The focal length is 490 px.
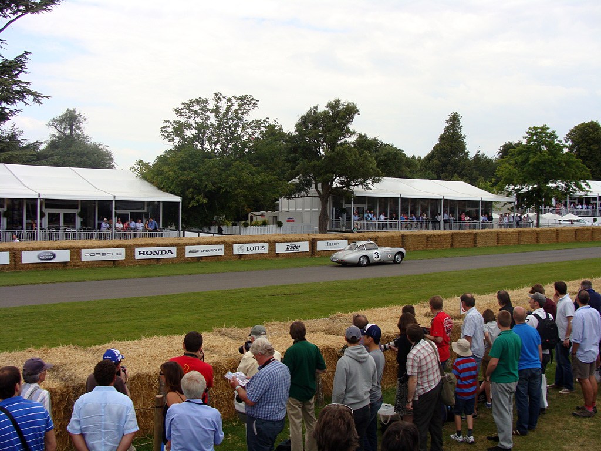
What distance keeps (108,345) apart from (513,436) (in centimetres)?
621

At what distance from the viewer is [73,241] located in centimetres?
2527

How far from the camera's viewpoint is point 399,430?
11.4 ft

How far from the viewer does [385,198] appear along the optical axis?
50.2 metres

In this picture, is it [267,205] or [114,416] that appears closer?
[114,416]

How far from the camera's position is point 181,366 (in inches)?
199

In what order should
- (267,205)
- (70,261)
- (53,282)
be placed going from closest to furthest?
(53,282) → (70,261) → (267,205)

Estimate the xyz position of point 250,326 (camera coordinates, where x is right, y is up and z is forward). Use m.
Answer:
(-1.19, -2.40, 11.59)

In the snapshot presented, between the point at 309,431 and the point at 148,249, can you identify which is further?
the point at 148,249

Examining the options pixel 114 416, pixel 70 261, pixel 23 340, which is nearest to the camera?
pixel 114 416

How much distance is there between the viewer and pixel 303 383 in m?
5.62

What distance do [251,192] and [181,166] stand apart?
630 cm

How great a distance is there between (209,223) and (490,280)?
27.0 m

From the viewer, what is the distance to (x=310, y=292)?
57.9ft

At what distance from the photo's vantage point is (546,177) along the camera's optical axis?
48562 mm

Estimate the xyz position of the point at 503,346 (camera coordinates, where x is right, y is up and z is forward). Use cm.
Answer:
(265, -158, 639)

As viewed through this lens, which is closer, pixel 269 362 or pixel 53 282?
pixel 269 362

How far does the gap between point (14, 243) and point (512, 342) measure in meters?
23.4

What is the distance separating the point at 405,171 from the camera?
47.9 metres

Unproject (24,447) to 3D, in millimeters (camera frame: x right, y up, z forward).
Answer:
(-2263, -1820, 4012)

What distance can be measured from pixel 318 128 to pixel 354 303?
28.5 meters

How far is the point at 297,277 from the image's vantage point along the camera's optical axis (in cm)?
2158

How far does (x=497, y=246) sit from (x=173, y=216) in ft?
86.7
